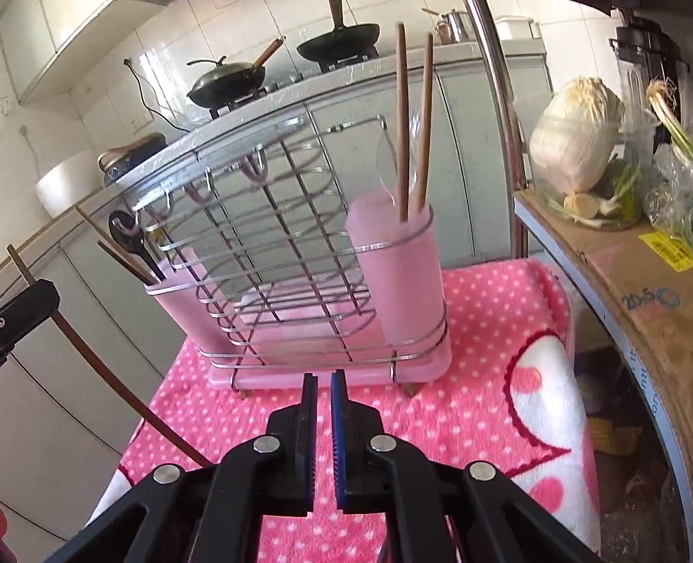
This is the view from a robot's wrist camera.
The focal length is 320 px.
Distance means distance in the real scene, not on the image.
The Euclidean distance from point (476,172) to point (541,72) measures 424mm.
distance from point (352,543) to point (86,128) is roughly 2173mm
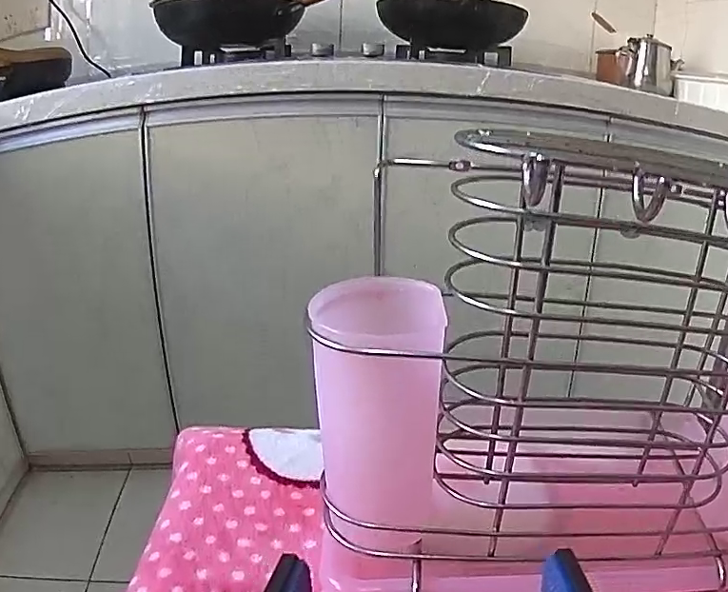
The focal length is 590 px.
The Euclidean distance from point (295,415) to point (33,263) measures 587mm.
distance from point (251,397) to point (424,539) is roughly 850mm
